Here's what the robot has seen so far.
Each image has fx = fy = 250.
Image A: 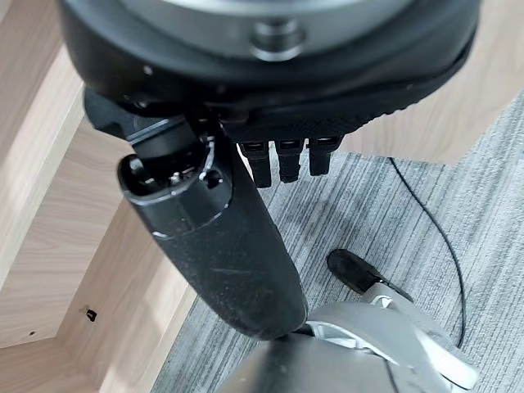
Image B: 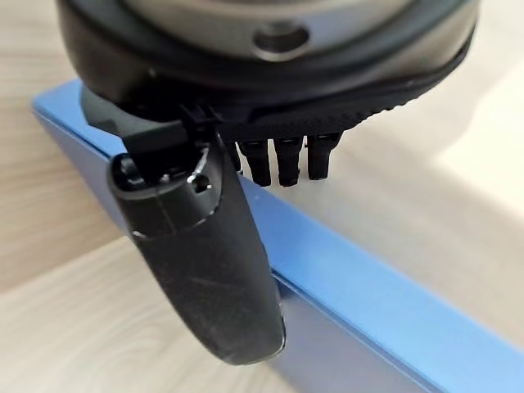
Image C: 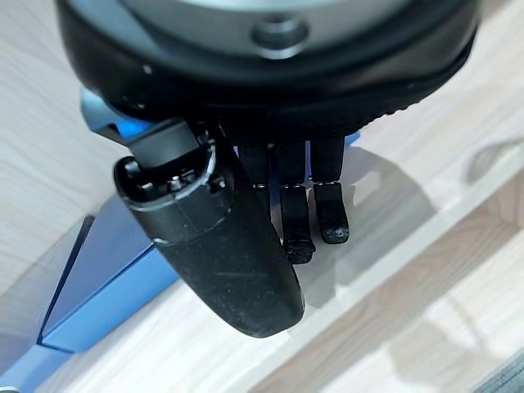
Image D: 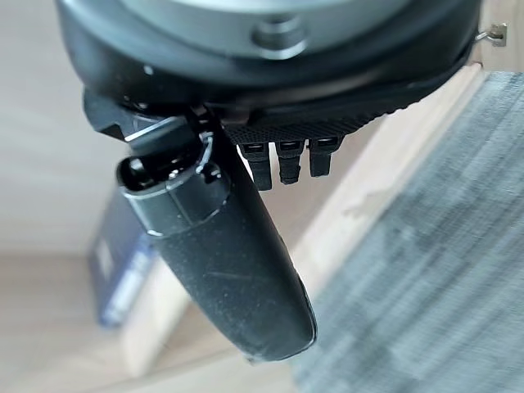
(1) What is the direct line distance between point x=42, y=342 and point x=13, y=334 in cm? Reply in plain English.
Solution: From point x=42, y=342 to point x=13, y=334 it is 4.7 centimeters.
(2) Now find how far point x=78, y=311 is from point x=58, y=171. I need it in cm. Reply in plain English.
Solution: distance from point x=58, y=171 to point x=78, y=311 is roughly 28.8 centimeters
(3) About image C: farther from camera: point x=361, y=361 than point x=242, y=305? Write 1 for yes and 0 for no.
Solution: 1
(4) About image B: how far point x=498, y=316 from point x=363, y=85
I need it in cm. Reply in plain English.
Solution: The segment joining point x=498, y=316 and point x=363, y=85 has a length of 17.7 centimeters.
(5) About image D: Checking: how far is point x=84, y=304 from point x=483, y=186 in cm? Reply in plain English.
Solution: From point x=84, y=304 to point x=483, y=186 it is 85.7 centimeters.
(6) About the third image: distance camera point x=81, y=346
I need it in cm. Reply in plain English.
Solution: Looking through the camera, point x=81, y=346 is about 22.1 centimeters away.
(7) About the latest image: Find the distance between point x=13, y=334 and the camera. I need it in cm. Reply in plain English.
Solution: Looking through the camera, point x=13, y=334 is about 41.6 centimeters away.
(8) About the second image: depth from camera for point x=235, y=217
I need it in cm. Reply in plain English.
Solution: The distance between the lens and point x=235, y=217 is 6.1 centimeters.
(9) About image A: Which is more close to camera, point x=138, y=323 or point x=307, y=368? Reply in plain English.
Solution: The nearer to the camera, of point x=138, y=323 and point x=307, y=368, is point x=307, y=368.
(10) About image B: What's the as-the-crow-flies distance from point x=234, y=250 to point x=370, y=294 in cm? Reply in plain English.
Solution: The distance from point x=234, y=250 to point x=370, y=294 is 5.5 centimeters.
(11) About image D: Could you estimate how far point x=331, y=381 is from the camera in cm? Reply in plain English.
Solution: From where the picture was taken, point x=331, y=381 is about 64.5 centimeters away.
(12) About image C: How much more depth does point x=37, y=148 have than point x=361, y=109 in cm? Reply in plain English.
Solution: Point x=37, y=148 sits deeper in the scene than point x=361, y=109, by 26.5 centimeters.
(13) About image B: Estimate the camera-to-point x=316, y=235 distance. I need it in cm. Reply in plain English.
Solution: Looking through the camera, point x=316, y=235 is about 9.6 centimeters away.
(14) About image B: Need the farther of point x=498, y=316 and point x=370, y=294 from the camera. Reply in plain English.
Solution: Of point x=498, y=316 and point x=370, y=294, the camera is farther from point x=498, y=316.
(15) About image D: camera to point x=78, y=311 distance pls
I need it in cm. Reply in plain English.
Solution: Along the camera's viewing axis, point x=78, y=311 is 50.5 centimeters out.
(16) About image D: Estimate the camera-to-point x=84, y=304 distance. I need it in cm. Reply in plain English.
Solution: The camera sees point x=84, y=304 at a depth of 52.4 centimeters.
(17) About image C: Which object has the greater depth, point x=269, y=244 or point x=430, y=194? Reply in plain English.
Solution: Of point x=269, y=244 and point x=430, y=194, the one farther from the camera is point x=430, y=194.
